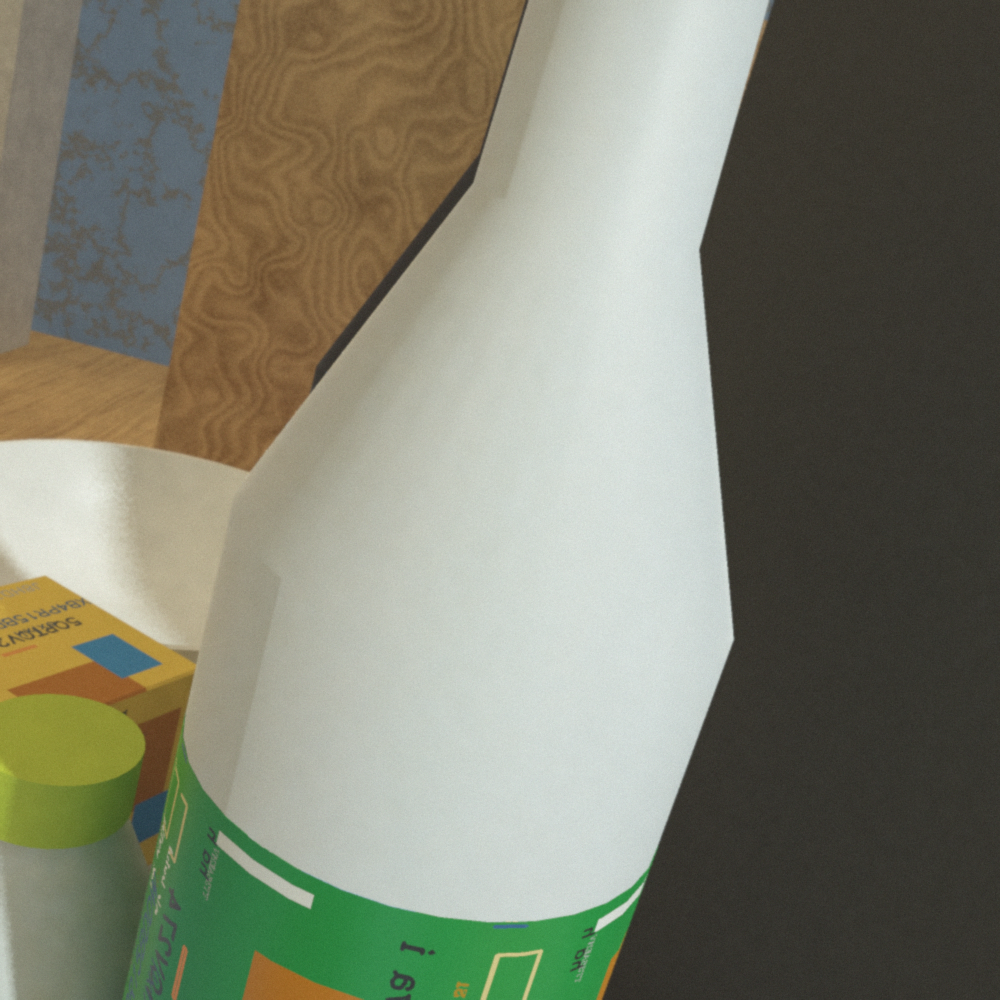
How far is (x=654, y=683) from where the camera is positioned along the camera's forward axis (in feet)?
0.508

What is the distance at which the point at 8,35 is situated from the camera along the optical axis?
119.15 inches

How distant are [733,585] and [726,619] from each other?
183mm

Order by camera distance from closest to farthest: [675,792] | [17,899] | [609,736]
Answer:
1. [609,736]
2. [675,792]
3. [17,899]

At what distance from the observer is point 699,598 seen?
162mm

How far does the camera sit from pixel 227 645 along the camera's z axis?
165 mm

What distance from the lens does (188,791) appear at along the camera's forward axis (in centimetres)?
17.4

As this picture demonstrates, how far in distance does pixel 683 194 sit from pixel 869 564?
17.8 cm

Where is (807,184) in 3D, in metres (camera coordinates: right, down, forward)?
(0.085, -0.087, 0.339)

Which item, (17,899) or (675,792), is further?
(17,899)

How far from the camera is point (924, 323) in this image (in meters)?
0.299

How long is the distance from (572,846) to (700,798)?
20.6 centimetres

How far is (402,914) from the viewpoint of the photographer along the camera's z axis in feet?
0.515

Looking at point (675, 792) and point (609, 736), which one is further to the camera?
point (675, 792)

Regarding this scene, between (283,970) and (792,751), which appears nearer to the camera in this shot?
(283,970)

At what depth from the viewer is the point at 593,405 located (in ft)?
0.493

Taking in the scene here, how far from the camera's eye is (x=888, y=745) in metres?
0.298

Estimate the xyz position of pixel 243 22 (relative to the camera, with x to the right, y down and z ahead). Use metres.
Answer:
(-0.161, -0.299, 0.765)

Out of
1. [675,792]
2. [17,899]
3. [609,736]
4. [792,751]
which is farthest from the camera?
[792,751]

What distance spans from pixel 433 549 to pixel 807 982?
22.2 centimetres

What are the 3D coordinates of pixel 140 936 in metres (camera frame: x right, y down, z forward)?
(-0.056, 0.068, 0.190)

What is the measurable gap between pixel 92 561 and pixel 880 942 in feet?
1.232

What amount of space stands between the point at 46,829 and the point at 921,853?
195mm
